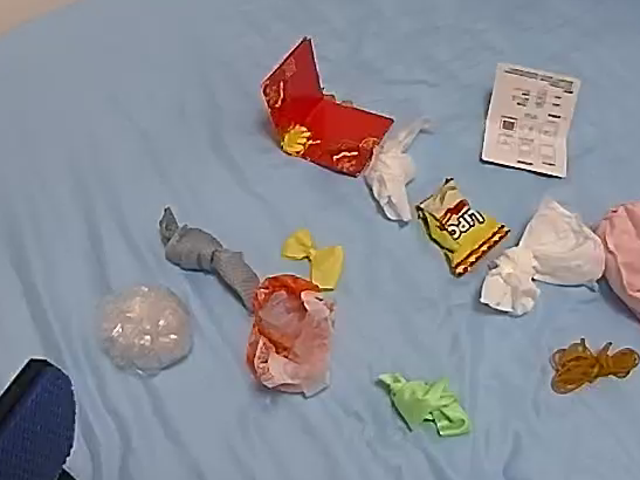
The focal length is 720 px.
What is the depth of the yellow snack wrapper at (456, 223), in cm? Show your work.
Real size ≈ 7.6 cm
Edge pixels: (431, 194), (484, 256)
Size in the image = √((484 − 431)² + (256 − 194)²) = 82 px
Depth = focal length × real size / size in the image = 720 × 7.6 / 82 = 66.7 cm
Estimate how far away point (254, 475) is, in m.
0.52
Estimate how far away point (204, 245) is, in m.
0.62
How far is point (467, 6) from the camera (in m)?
0.89
